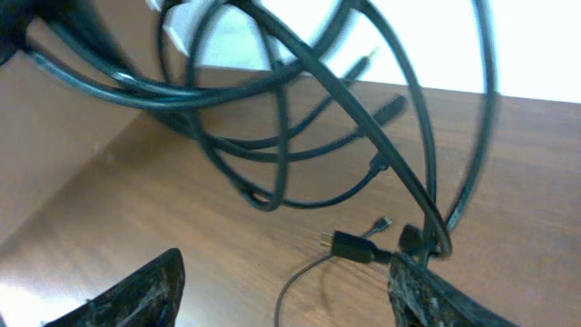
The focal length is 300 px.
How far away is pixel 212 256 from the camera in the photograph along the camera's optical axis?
0.524 m

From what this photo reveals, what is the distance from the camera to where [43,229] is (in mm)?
731

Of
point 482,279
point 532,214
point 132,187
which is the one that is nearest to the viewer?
point 482,279

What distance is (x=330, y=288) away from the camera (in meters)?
0.426

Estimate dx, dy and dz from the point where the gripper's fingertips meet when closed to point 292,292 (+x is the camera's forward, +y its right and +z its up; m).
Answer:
(0.344, 0.007, -0.161)

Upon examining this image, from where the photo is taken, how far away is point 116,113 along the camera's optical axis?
891 millimetres

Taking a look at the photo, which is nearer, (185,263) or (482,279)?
(482,279)

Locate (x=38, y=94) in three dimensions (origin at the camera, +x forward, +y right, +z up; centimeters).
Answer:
(73.0, -62.5, 17.0)

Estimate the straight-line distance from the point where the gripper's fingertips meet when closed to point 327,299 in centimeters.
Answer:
36.5

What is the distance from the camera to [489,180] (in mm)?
449

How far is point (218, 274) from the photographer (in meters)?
0.497

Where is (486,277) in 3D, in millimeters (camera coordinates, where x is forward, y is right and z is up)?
(373, 253, -147)

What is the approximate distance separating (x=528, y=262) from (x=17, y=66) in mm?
1055

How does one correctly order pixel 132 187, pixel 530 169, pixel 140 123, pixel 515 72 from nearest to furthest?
1. pixel 530 169
2. pixel 515 72
3. pixel 132 187
4. pixel 140 123

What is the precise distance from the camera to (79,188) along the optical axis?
792 mm

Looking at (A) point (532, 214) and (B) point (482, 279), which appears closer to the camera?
(B) point (482, 279)

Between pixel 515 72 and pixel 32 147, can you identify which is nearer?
pixel 515 72

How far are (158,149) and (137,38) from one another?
37.4cm

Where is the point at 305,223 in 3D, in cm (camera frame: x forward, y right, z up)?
(50.5, 3.0, -10.6)

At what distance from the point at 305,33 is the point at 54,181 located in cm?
77.6

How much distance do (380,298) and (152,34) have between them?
3.153 ft

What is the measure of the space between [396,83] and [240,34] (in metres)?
0.435

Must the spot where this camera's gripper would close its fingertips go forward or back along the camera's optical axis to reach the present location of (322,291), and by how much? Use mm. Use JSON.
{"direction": "forward", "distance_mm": 333}

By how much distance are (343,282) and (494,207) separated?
24.3 cm

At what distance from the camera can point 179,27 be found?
92.2 cm

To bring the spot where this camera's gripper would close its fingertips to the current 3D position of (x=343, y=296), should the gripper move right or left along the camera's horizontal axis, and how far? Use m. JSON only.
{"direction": "right", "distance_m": 0.078}

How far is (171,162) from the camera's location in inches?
28.88
